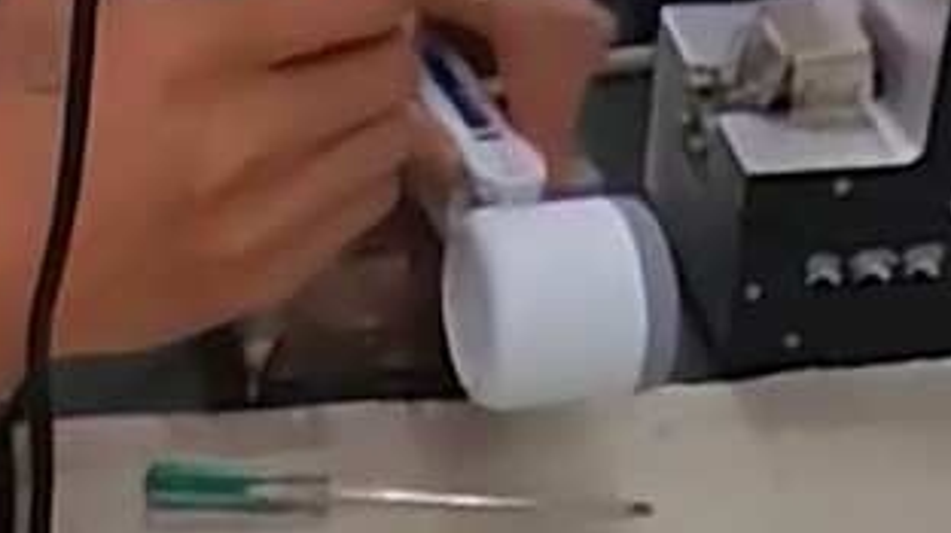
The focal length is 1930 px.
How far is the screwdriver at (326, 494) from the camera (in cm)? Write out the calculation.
Opposite edges: (143, 501), (645, 501)
Physical span across the line of sight ≈ 15.3 cm
Apparent span = 645 − 143 = 502 px
Depth = focal length × physical span / apparent span = 1930 × 15.3 / 502 = 58.8 cm
